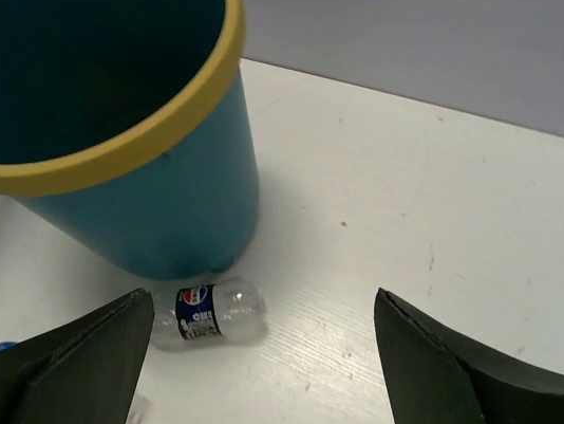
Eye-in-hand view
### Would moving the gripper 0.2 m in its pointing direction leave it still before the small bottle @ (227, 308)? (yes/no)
No.

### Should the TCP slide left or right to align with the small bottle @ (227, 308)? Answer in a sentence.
I'd say left.

